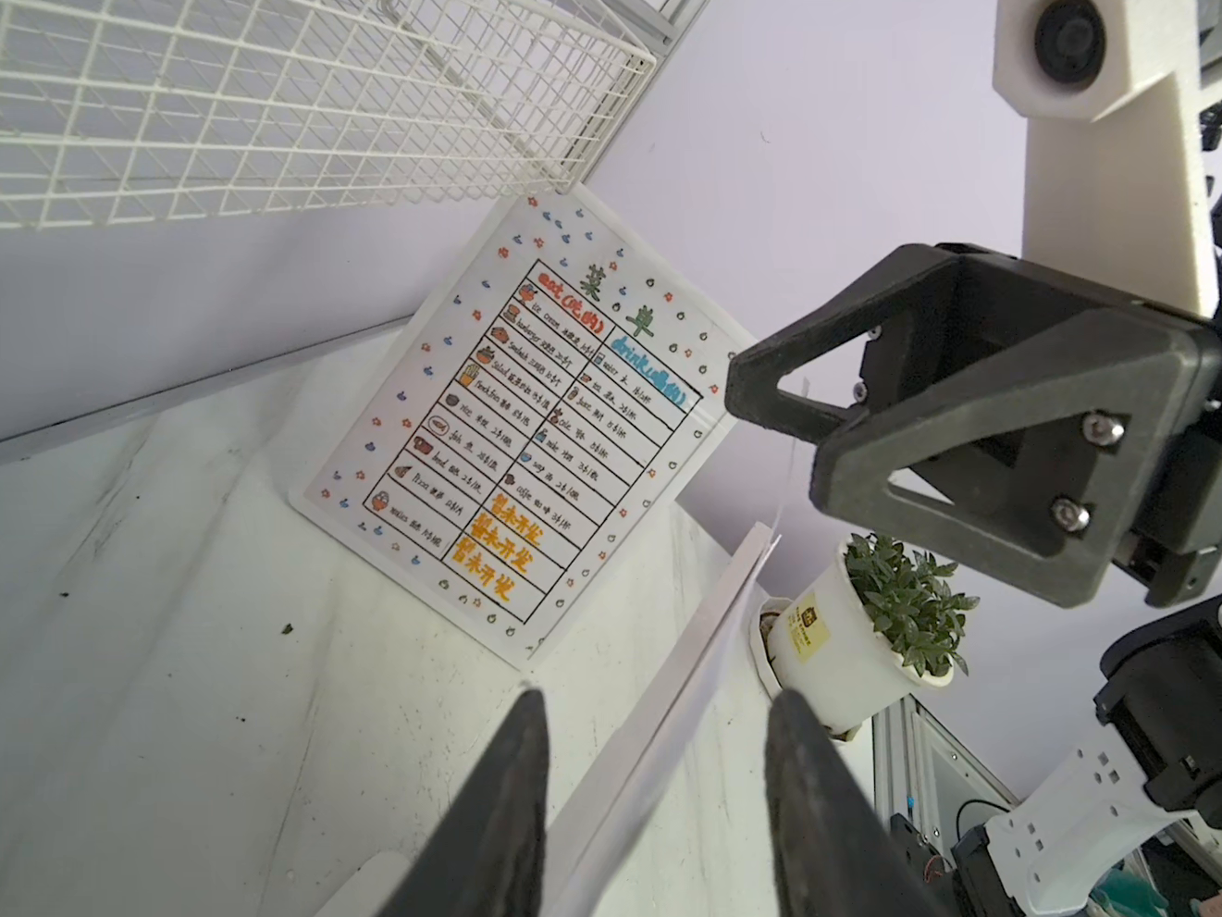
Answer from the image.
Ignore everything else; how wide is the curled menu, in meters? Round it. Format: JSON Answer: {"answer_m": 0.31}
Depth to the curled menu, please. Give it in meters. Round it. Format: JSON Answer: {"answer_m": 0.47}
